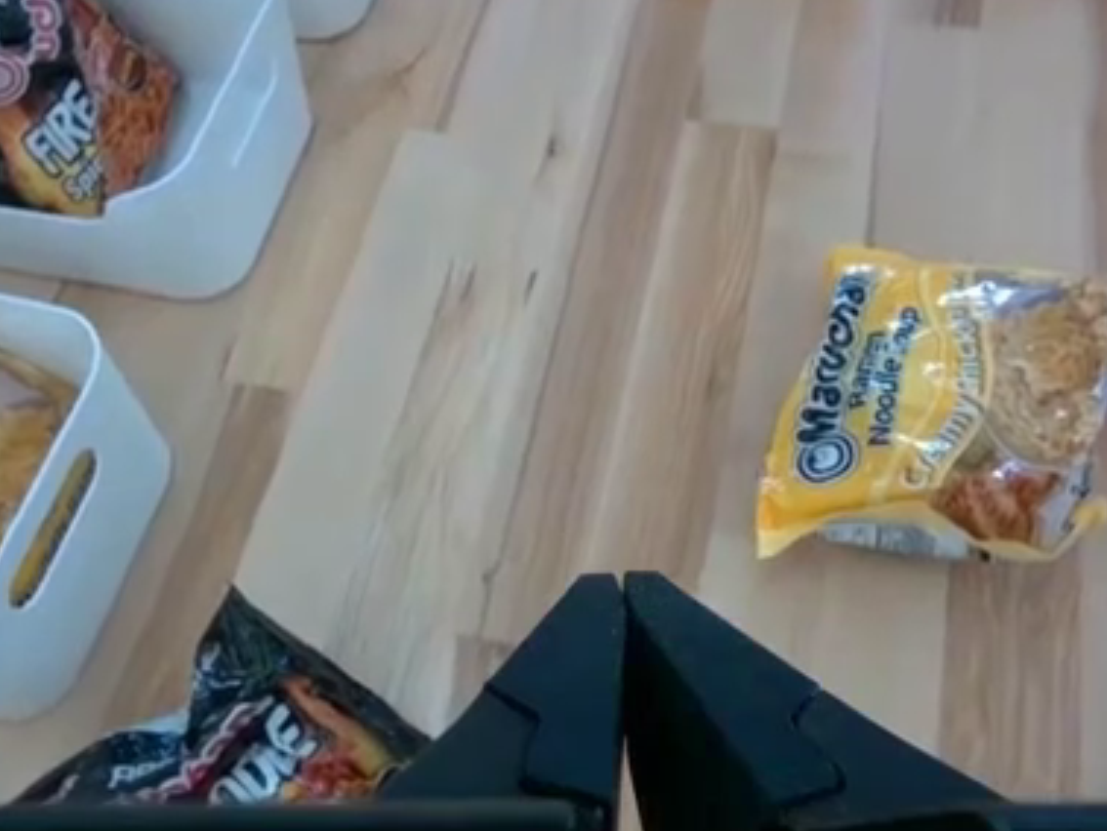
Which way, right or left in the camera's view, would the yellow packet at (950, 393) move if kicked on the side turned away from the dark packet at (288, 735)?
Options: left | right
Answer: left
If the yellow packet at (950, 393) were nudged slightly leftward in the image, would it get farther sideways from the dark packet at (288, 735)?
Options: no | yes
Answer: no
